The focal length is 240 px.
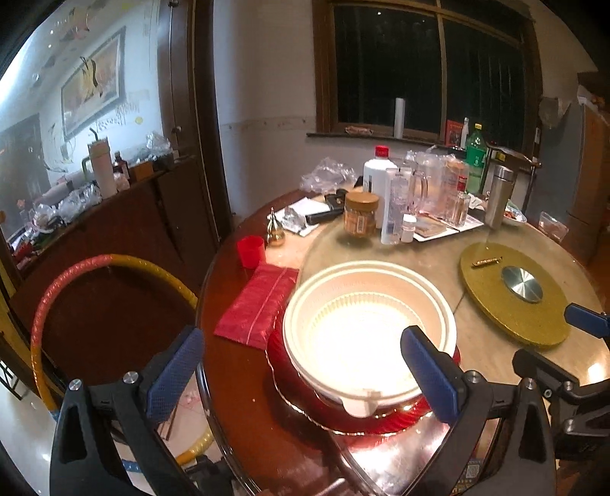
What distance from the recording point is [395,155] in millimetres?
1424

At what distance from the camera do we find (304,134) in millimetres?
1478

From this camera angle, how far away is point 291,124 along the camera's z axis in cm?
145.4

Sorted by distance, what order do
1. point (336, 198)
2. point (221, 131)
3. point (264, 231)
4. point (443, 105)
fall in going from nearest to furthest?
1. point (264, 231)
2. point (336, 198)
3. point (443, 105)
4. point (221, 131)

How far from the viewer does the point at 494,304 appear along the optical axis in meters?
0.298

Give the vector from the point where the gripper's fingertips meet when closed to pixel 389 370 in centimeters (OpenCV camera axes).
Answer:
(7.4, 6.1, 4.4)

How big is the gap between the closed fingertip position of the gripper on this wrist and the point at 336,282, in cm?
10.6

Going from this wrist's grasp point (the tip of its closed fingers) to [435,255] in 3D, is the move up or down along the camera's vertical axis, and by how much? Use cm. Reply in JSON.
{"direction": "up", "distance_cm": 4.0}

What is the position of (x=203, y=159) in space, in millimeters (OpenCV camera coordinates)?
(-675, -675, 1409)

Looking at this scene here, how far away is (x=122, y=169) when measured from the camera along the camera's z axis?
76.8 cm

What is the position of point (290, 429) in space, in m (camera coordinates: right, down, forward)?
(-0.012, 0.184, 0.204)

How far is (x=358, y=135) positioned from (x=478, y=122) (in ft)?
3.289

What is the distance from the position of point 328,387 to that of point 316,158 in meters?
1.634

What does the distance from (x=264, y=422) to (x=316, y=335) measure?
0.401 ft

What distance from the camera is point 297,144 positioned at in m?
1.534

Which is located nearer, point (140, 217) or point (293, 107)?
point (140, 217)

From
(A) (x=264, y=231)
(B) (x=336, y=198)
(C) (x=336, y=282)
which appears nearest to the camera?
(C) (x=336, y=282)

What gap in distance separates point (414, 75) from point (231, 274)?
1739 millimetres

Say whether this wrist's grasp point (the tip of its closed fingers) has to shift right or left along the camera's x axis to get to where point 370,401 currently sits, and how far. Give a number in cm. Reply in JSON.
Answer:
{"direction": "right", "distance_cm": 4.4}

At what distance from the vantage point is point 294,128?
1.465m

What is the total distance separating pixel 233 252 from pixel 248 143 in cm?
141.1

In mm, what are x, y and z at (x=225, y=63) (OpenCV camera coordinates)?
(-558, -1423, 1204)

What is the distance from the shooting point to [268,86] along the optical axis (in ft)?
4.310

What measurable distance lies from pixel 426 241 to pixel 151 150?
1236mm

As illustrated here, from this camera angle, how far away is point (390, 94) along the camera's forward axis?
4.152ft

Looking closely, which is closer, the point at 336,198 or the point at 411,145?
the point at 336,198

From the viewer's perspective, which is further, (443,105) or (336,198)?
(443,105)
